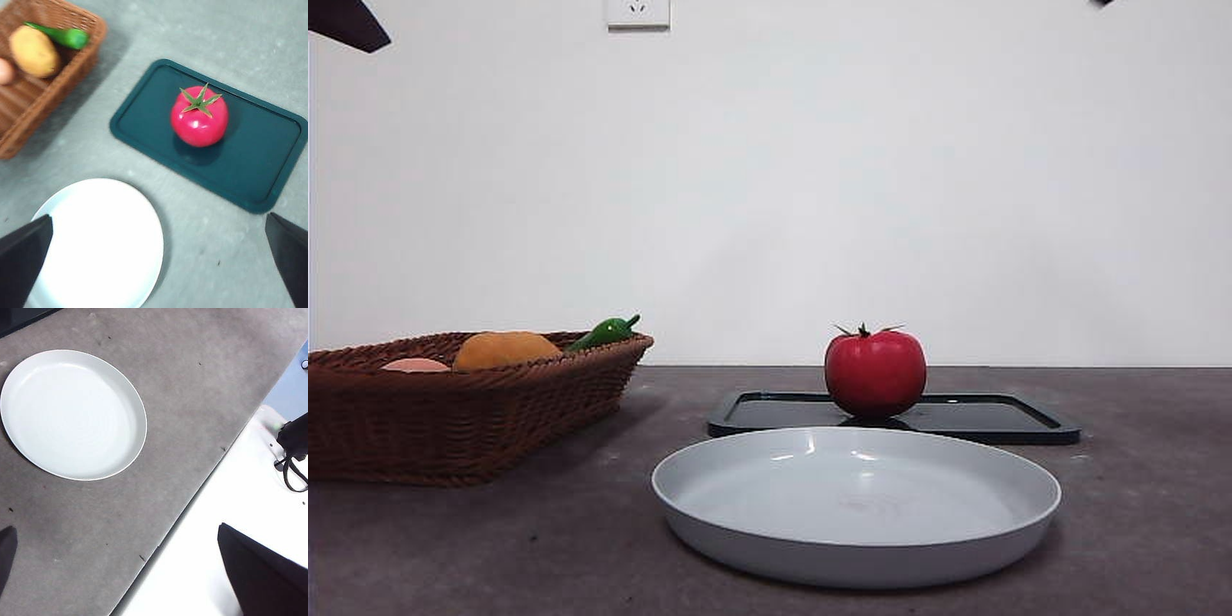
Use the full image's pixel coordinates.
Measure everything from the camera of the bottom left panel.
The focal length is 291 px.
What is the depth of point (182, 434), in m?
0.442
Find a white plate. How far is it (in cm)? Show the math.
Position in the image: (73, 414)
Endpoints: (5, 381), (142, 449)
Size in pixels = √((142 − 5)² + (449 − 381)²) = 153 px
Real size ≈ 19.0 cm
Depth = focal length × real size / size in pixels = 291 × 19.0 / 153 = 36.1 cm
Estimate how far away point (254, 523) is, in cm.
42.6
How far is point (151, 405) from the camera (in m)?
0.441
